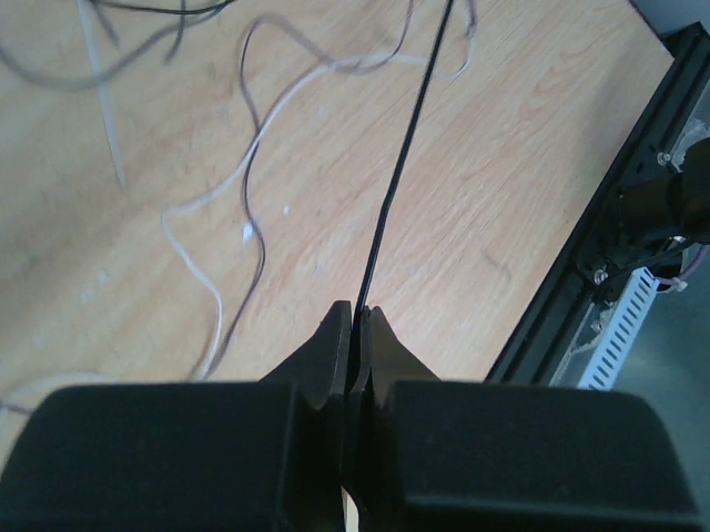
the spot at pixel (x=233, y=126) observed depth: 34.6 cm
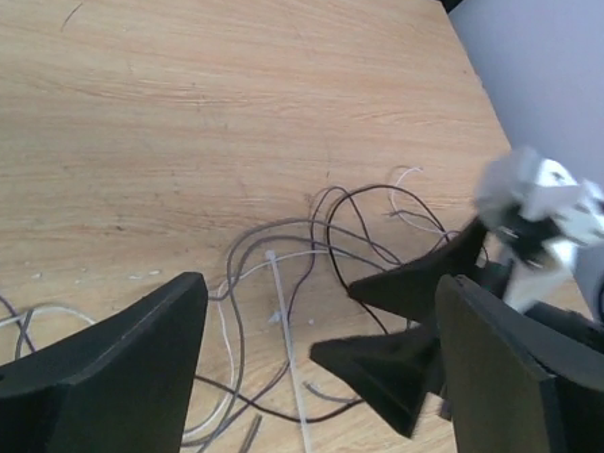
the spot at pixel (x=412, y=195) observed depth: 58.9 cm
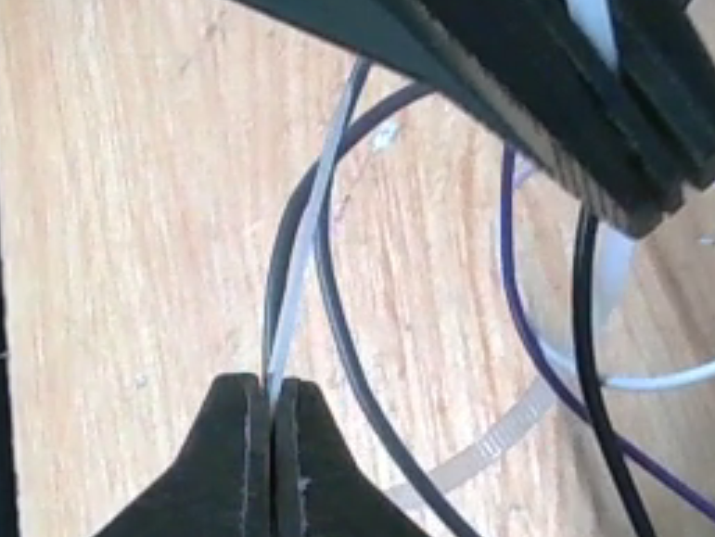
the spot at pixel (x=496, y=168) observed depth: 22.4 cm
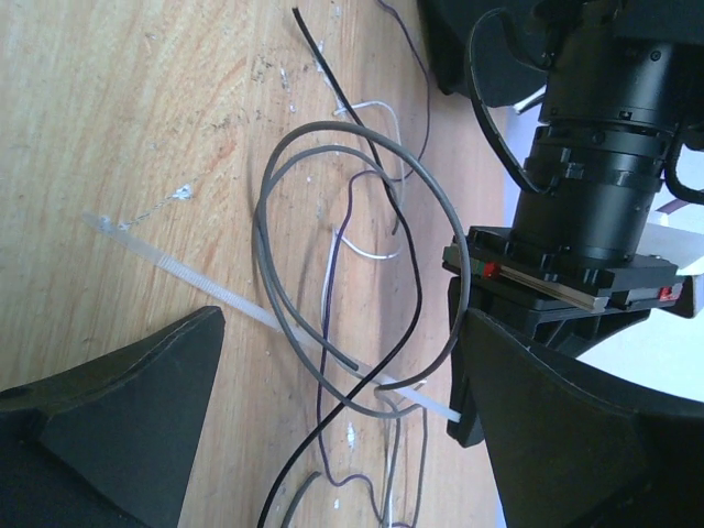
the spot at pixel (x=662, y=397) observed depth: 7.7 cm
